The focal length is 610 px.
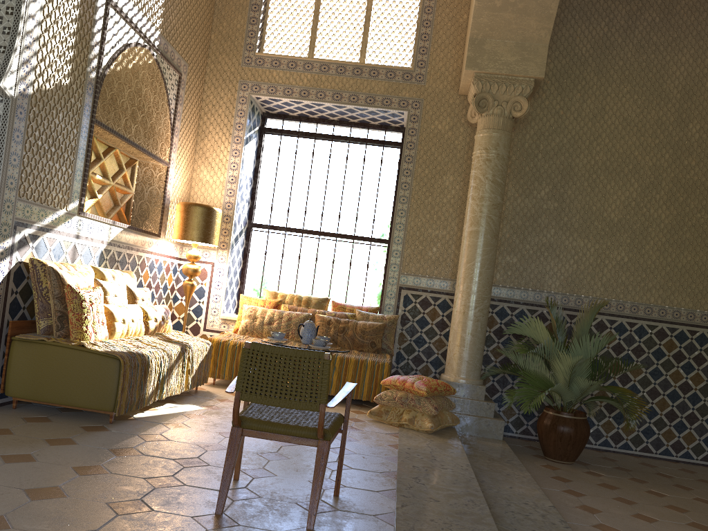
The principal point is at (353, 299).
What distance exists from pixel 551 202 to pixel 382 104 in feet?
11.0

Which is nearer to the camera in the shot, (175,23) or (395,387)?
(395,387)

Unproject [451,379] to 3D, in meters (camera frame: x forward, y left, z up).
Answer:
(9.59, -1.52, -1.25)

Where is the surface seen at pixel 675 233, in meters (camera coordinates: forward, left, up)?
(10.23, -5.38, 1.11)

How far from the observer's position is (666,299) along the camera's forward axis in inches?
402

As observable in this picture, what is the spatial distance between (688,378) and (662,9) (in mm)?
6206

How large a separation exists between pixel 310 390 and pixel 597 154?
26.8ft

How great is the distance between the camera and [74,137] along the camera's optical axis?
7.12m

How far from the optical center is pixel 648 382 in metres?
10.2

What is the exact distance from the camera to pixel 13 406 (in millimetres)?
6389

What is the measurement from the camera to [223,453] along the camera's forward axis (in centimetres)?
576

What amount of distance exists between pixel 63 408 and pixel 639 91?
392 inches

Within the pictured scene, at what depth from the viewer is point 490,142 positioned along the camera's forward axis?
9587 mm

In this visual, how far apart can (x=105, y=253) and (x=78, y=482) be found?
4398mm

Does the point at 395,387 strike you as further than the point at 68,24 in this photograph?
Yes

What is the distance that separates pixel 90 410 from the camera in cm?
631

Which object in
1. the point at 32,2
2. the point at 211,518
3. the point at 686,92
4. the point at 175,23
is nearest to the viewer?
the point at 211,518

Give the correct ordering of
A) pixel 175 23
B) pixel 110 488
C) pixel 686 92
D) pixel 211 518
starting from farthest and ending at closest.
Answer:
pixel 686 92 > pixel 175 23 > pixel 110 488 > pixel 211 518

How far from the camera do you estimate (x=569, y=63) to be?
10407 mm

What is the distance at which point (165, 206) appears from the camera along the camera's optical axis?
9.94 meters

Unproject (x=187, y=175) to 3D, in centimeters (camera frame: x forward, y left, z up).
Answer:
(1072, 291, 217)

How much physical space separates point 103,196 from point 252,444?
447 centimetres

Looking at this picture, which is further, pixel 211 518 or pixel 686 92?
pixel 686 92
